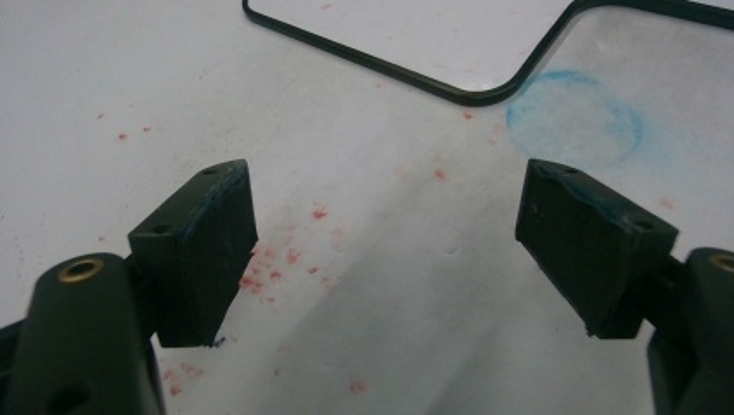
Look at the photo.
**Question:** Need depth of point (160,222) from the camera. In centimetres, please.
**Answer:** 7.4 cm.

**Question:** Need depth of point (19,189) from the camera. In centimetres, please.
**Answer:** 17.0 cm.

**Question:** Need depth of point (430,395) from the camera. In centimetres, please.
**Answer:** 10.3 cm.

**Question:** Need depth of point (331,350) from the camera. In centimetres, please.
**Answer:** 11.3 cm.

**Question:** Need depth of point (528,121) from the camera. In centimetres, please.
**Answer:** 14.0 cm.

**Question:** Need depth of point (407,132) from the camera. In centimetres, please.
**Answer:** 14.8 cm.

